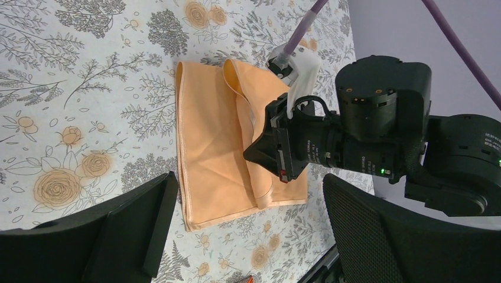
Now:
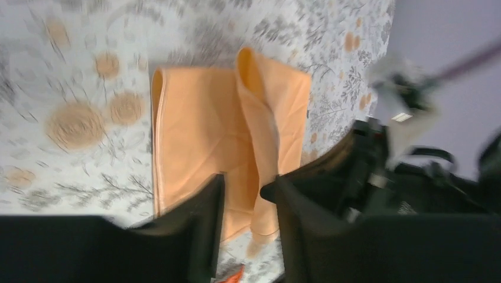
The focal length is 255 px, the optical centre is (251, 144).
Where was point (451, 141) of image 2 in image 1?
[443, 107]
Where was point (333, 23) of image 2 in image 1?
[279, 37]
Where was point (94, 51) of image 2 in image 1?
[59, 129]
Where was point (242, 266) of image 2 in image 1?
[251, 277]
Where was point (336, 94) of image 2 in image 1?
hidden
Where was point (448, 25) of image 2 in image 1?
[402, 1]
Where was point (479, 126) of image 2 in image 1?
[465, 85]
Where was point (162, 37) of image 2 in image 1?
[113, 101]
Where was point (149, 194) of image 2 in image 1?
hidden
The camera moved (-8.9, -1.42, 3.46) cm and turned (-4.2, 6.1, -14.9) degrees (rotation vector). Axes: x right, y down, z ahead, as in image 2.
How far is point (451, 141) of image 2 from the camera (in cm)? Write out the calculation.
Same point in image 1: (443, 107)
Lens distortion: small
With the camera's turn undone = (443, 107) rotated by (4.2, -6.1, 14.9) degrees = (410, 135)
Shift in x = 410 - 451 = -41 px
Pixels from centre = 410 - 251 = 159 px
Depth = (focal length × move right - pixels from centre × move ahead) / shift = (255 × (-8.9) - 159 × 3.46) / (-41) = (-2269.5 - 550.14) / (-41) = -2819.64 / (-41) = 68.8 cm
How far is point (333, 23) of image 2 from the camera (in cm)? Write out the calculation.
Same point in image 1: (279, 37)
Lens distortion: small
With the camera's turn undone = (279, 37) rotated by (4.2, -6.1, 14.9) degrees = (282, 24)
Shift in x = 282 - 333 = -51 px
Pixels from centre = 282 - 251 = 31 px
Depth = (focal length × move right - pixels from centre × move ahead) / shift = (255 × (-8.9) - 31 × 3.46) / (-51) = (-2269.5 - 107.26) / (-51) = -2376.76 / (-51) = 46.6 cm
